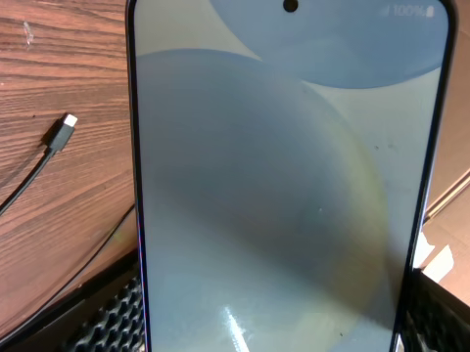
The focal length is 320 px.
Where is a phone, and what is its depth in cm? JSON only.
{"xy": [287, 88], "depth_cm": 7.6}
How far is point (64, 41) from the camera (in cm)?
19.0
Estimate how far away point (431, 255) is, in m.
0.864
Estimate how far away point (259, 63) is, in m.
0.075
